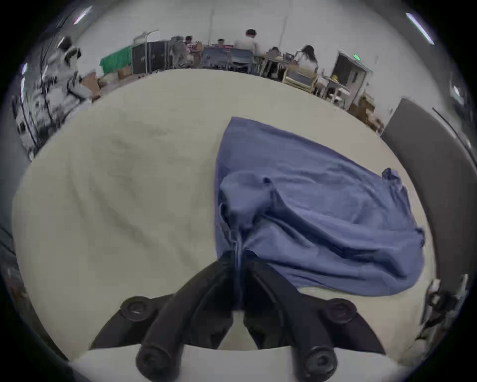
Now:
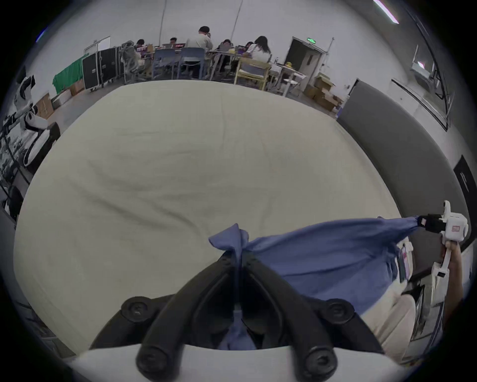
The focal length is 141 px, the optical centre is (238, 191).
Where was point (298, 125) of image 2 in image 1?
[344, 126]
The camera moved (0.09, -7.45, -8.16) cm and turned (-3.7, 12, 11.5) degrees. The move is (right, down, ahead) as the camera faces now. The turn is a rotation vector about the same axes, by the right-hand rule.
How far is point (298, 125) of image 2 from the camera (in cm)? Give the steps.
Same point in image 1: (344, 126)
Lens distortion: too large to triangulate
Depth ≈ 63.4 cm
